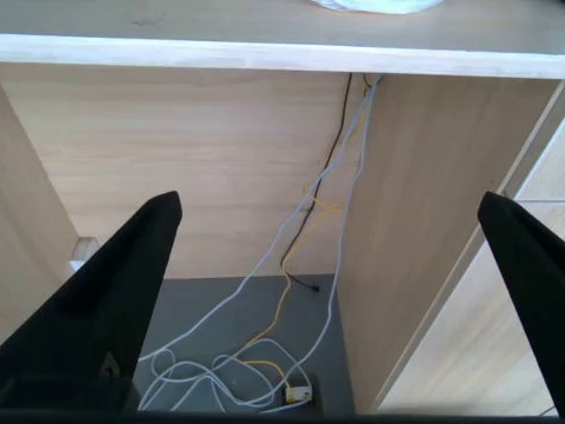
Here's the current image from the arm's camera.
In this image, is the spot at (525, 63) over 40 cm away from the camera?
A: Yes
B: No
B: No
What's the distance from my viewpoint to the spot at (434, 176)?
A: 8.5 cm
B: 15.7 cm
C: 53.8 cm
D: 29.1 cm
C: 53.8 cm
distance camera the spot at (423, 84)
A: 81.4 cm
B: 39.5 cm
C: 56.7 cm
C: 56.7 cm
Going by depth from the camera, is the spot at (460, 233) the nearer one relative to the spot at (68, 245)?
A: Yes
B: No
A: Yes
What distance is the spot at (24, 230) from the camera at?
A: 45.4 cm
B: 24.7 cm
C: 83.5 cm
C: 83.5 cm
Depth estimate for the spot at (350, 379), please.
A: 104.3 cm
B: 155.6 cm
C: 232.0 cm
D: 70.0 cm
A: 104.3 cm
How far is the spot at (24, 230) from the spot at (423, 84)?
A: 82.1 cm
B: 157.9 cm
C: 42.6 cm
A: 82.1 cm
